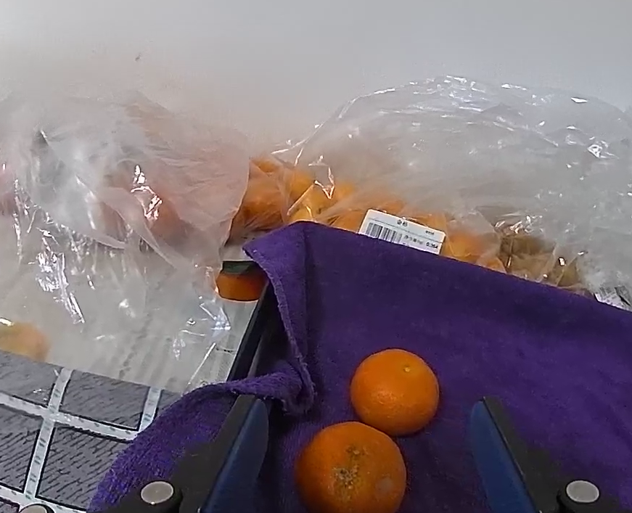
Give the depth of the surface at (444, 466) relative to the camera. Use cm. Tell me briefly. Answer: About 17.5 cm.
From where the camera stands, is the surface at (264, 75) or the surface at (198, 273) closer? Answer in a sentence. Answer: The surface at (198, 273) is closer to the camera.
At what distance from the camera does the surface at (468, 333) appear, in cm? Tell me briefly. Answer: About 26.2 cm from the camera.
